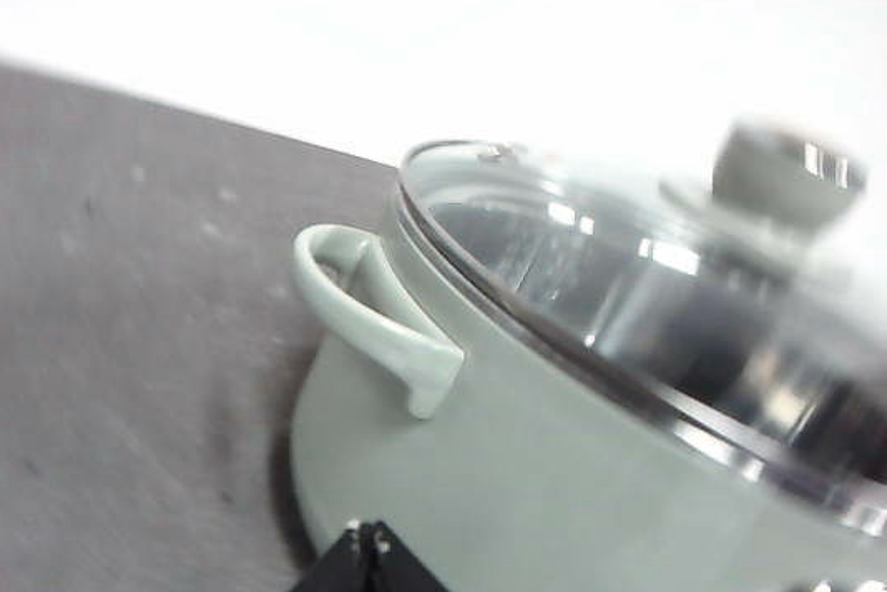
Side of the pot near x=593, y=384 with respect to the end effector: left or right?
Answer: Going by the photo, right.
From the fingertips, how far forward (along the gripper axis) is the pot?
Answer: Around 6.2 cm forward.
